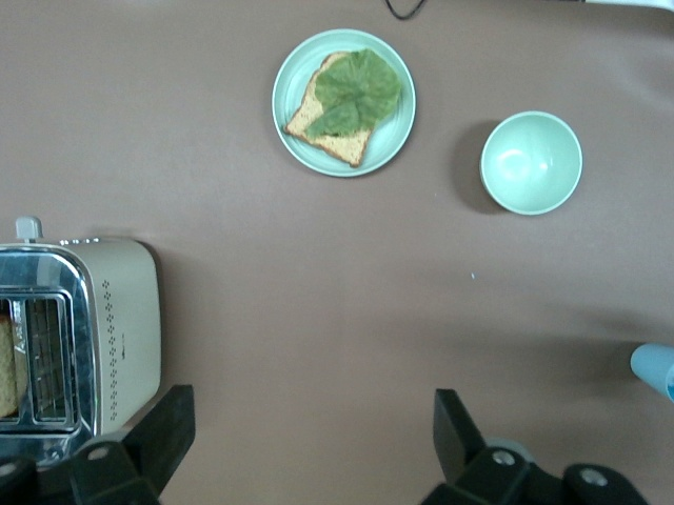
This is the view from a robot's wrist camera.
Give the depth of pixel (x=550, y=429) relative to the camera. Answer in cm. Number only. 62.5
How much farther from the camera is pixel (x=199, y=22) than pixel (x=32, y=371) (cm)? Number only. 12.2
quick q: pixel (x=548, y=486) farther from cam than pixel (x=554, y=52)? nope
